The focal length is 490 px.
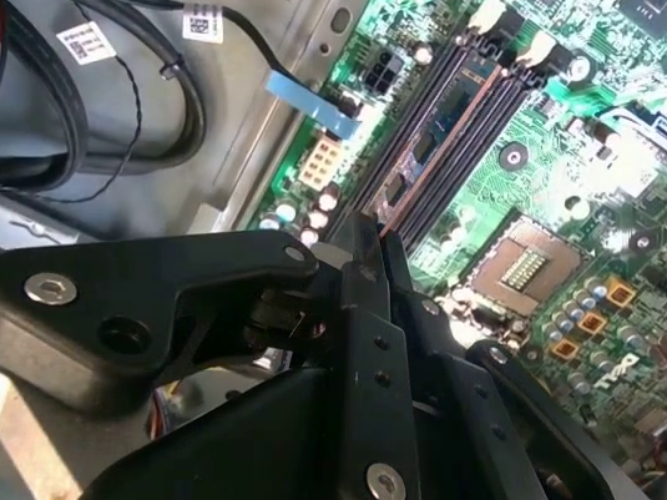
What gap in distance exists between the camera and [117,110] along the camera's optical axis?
0.209 meters

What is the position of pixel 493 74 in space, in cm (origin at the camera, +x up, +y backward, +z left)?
(6.4, -17.9, -5.8)

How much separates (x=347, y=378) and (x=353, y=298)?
0.103 ft

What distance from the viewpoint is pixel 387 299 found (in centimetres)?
11.4

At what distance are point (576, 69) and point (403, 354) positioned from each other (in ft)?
0.485

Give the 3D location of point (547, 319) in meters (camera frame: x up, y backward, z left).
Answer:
(-0.034, -0.235, -0.105)

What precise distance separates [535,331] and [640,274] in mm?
54

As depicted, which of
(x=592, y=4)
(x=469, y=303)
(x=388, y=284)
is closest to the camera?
(x=388, y=284)

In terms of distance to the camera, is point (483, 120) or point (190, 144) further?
point (190, 144)

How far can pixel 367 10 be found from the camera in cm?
17.6

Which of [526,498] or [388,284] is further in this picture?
[388,284]

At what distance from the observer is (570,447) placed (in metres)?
0.092

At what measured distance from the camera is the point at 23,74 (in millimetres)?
200

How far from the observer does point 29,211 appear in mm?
172

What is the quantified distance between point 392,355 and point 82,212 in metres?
0.193

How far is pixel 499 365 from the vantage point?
0.363 feet

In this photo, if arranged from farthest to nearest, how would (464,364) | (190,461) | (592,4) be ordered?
(592,4)
(464,364)
(190,461)

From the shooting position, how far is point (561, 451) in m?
0.092

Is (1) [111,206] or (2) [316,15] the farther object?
(1) [111,206]

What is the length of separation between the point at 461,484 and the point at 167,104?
0.188 meters

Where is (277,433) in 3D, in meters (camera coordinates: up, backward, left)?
(-0.027, -0.072, 0.008)

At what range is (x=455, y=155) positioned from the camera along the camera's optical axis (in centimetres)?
19.4

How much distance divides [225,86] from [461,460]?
0.571ft
